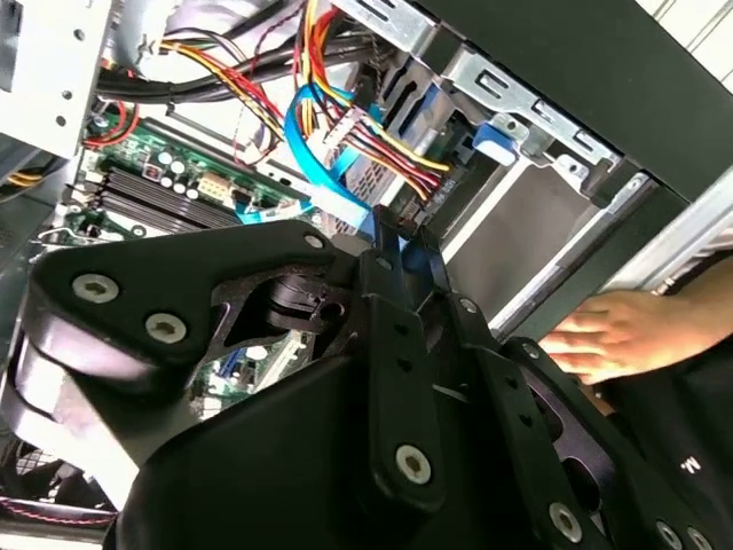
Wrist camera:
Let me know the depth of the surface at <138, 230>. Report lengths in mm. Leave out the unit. 344
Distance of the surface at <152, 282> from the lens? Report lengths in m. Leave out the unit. 0.076
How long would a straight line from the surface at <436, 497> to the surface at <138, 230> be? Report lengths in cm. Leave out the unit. 34.2
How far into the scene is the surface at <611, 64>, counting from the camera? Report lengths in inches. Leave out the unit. 5.9
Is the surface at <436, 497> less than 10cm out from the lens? yes
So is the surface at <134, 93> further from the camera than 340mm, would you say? no
